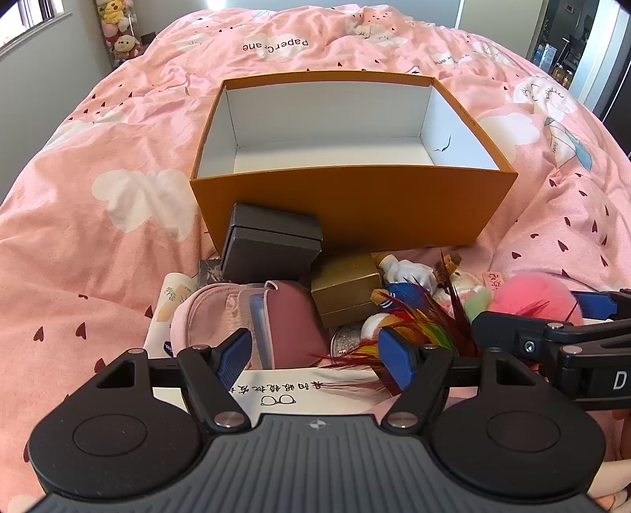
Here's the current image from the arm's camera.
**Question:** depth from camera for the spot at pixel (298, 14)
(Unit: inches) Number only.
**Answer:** 25.3

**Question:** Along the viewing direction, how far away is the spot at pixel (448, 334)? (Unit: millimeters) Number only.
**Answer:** 181

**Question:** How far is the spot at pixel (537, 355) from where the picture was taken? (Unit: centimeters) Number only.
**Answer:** 9.0

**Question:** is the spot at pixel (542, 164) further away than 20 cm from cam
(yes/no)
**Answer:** Yes.

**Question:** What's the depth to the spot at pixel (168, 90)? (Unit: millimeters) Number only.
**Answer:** 459

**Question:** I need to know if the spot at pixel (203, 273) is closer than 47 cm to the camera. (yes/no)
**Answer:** Yes.

